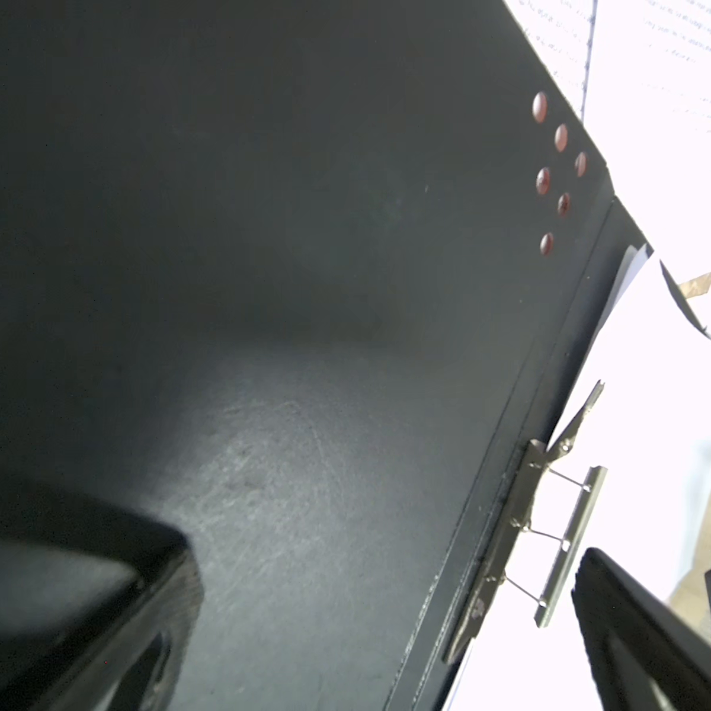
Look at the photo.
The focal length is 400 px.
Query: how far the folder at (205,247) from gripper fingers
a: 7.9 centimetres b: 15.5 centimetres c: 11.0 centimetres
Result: a
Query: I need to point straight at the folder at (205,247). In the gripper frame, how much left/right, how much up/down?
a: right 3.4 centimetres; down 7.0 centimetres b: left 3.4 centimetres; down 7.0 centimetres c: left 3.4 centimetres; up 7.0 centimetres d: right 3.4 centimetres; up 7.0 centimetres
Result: c
